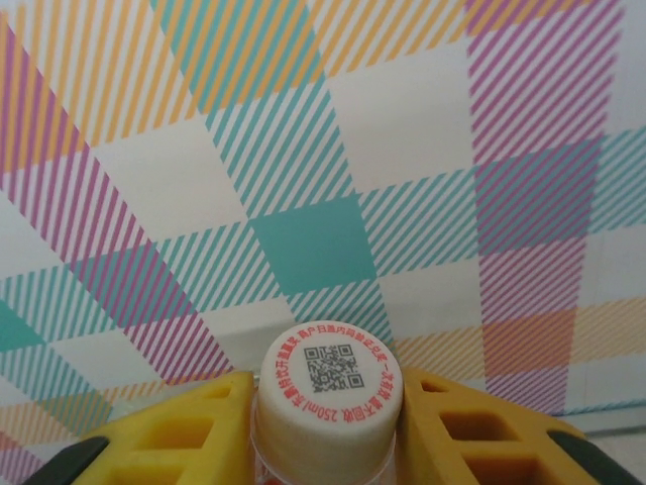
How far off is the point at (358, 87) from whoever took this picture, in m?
0.255 m.
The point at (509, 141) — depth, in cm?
27.7 cm.
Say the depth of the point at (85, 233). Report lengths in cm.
32.6 cm.
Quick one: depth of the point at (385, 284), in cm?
35.7 cm.
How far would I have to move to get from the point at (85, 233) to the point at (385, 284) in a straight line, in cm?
25.9 cm.
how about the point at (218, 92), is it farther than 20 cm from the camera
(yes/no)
Yes.
